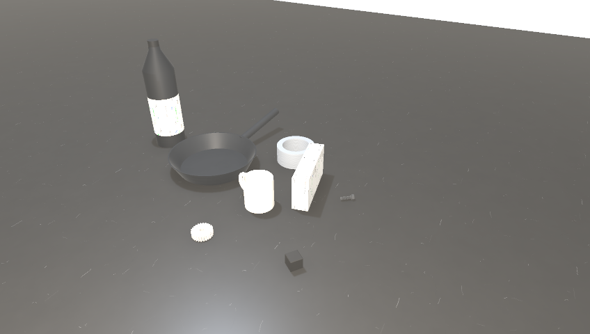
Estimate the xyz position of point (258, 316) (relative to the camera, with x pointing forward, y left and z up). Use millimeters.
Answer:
(694, 64, -263)

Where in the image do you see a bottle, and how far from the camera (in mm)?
(163, 97), 1117 mm

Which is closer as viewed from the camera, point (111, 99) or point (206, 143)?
point (206, 143)

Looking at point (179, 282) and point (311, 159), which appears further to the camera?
point (311, 159)

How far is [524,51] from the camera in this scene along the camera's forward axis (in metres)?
2.071

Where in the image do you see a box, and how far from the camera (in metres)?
[307,177], 0.904 metres

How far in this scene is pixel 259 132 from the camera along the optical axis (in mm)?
1289

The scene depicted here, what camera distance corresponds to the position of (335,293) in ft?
2.415

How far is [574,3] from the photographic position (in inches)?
89.54

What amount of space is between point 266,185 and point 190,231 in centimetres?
19.2

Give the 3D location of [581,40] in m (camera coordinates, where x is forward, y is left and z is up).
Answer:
(2.274, -1.645, 0.729)

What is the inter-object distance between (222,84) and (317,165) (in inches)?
33.03

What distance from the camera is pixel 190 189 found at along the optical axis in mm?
1018

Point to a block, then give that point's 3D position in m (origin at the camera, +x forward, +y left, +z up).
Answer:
(293,261), at (0.769, 0.002, -0.183)

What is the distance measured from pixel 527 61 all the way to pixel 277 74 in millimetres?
1227

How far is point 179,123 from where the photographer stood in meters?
1.185

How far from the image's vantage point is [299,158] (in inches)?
42.68

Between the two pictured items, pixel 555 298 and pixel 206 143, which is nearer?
pixel 555 298

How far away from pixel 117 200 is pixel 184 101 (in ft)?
2.025

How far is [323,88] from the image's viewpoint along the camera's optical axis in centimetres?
162.7
